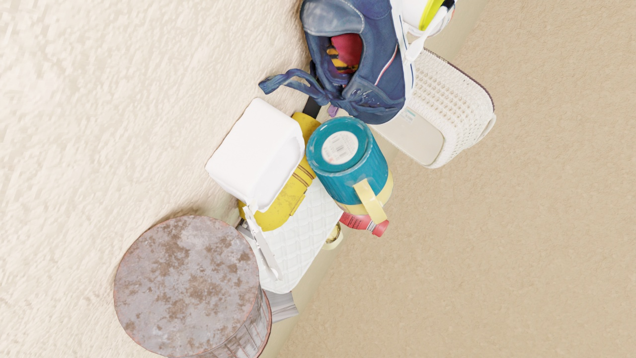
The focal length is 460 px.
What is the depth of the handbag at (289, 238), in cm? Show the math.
Opposite edges: (259, 277), (342, 211)
Physical span ≈ 15.7 cm
Span in the image = √((342 - 259)² + (277 - 211)²) = 106 px
Distance = focal length × physical span / span in the image = 460 × 15.7 / 106 = 68.1 cm
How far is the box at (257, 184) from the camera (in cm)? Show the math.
Opposite edges: (292, 118), (267, 266)
Physical span ≈ 15.9 cm
Span in the image = √((292 - 267)² + (266 - 118)²) = 150 px
Distance = focal length × physical span / span in the image = 460 × 15.9 / 150 = 48.8 cm
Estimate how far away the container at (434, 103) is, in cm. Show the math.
Opposite edges: (414, 64), (495, 121)
Physical span ≈ 20.0 cm
Span in the image = √((495 - 414)² + (121 - 64)²) = 99 px
Distance = focal length × physical span / span in the image = 460 × 20.0 / 99 = 92.9 cm
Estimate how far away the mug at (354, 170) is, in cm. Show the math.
Opposite edges: (324, 122), (385, 220)
Physical span ≈ 13.5 cm
Span in the image = √((385 - 324)² + (220 - 122)²) = 115 px
Distance = focal length × physical span / span in the image = 460 × 13.5 / 115 = 54.0 cm
